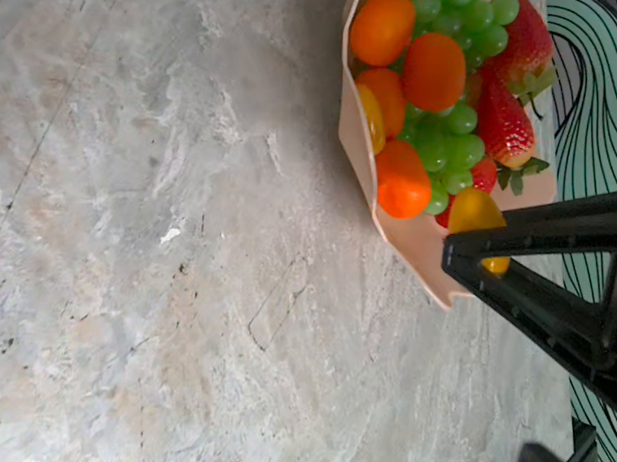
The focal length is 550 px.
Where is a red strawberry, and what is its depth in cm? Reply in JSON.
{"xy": [505, 130], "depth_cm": 34.7}
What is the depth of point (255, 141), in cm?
29.4
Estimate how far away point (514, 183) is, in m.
0.372
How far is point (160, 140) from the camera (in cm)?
25.2
